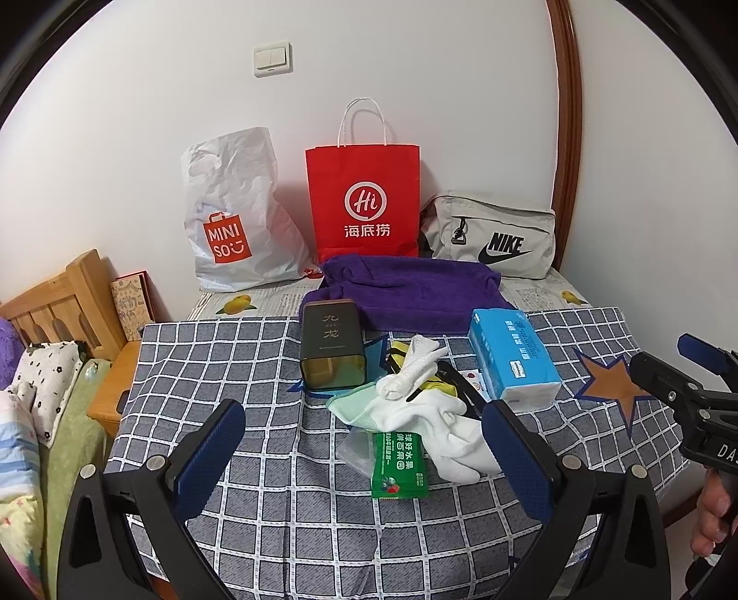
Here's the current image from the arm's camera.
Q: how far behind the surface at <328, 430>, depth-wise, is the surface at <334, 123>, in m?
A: 0.230 meters
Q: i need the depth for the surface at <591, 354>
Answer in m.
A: 0.387 meters
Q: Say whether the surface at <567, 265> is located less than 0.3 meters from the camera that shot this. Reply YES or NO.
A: NO
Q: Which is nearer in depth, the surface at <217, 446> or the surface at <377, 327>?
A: The surface at <217, 446>
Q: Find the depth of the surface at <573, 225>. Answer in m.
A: 0.664 meters
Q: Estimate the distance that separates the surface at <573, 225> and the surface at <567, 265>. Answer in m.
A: 0.134 meters
